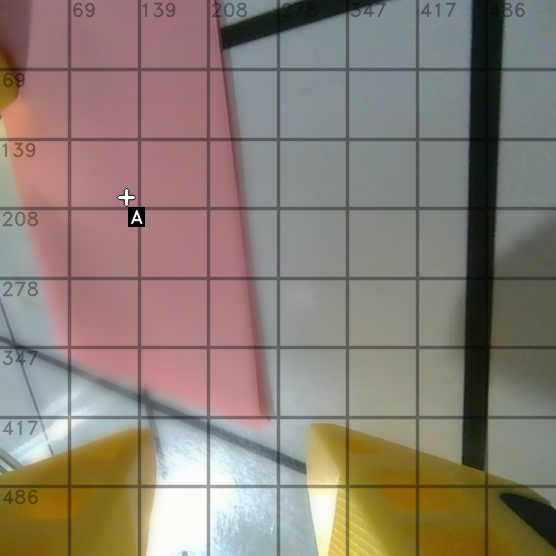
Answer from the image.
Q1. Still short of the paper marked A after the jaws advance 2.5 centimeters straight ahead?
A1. yes

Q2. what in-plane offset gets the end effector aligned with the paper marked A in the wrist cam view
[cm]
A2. left: 2.7 centimeters / up: 3.8 centimeters

